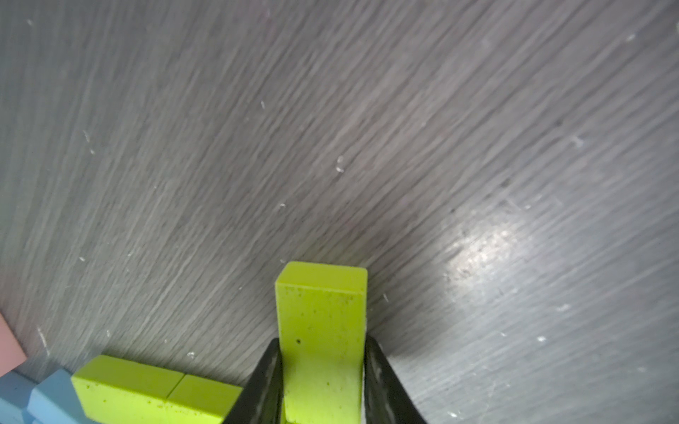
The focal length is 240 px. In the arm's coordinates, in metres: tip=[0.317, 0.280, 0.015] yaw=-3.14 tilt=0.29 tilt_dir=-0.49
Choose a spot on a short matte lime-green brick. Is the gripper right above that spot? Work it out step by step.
Short matte lime-green brick: pixel (321, 312)
Where the gripper would land: (330, 348)
Error right in the image ≈ 0.000 m
Error up in the image ≈ 0.027 m
Image right, in the arm's axes = (cos(yaw), sin(yaw)) = (cos(-3.14), sin(-3.14)) = (-1.000, -0.002)
Image up, in the arm's axes = (-sin(yaw), cos(yaw)) = (0.002, -1.000)
Move = error right × image right + error up × image up = 0.000 × (-1.000, -0.002) + 0.027 × (0.002, -1.000) = (0.000, -0.027) m
New position = tip + move = (0.317, 0.280) + (0.000, -0.027) = (0.317, 0.253) m
Length of the move = √(0.000² + (-0.027)²) = 0.027 m
Lined up (within 0.02 m)? 0.027 ≥ 0.02, so no
